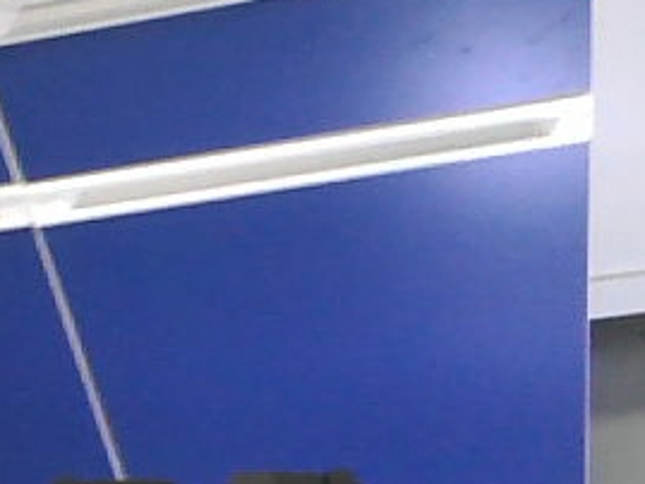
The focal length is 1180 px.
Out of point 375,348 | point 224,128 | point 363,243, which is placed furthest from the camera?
point 375,348

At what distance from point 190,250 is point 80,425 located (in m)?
0.20

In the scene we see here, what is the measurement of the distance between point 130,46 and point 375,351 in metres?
0.32

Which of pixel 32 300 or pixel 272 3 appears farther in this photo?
pixel 32 300

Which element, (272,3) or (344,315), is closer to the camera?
(272,3)

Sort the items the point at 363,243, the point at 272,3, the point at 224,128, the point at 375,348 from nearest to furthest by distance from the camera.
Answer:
the point at 272,3, the point at 224,128, the point at 363,243, the point at 375,348

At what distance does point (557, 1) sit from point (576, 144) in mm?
115

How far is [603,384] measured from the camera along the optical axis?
1357 millimetres

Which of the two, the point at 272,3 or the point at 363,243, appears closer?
the point at 272,3

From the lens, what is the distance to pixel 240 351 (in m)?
0.92

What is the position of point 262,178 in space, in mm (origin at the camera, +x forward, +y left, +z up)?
(827, 41, 44)

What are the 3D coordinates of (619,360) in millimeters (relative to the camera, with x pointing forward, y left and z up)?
(1380, -334, -135)

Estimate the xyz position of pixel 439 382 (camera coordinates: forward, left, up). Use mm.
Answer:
(963, -95, -113)

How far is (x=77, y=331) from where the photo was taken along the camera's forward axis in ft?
2.94

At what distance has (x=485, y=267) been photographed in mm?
892

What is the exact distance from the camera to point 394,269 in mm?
886

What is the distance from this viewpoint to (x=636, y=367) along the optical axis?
1.37 m

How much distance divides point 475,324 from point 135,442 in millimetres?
296

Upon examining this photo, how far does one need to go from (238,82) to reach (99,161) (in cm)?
11.3

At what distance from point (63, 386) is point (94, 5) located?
0.34 meters

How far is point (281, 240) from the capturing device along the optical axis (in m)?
0.86

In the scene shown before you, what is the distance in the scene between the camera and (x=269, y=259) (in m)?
0.87

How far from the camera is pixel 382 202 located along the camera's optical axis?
0.85 metres
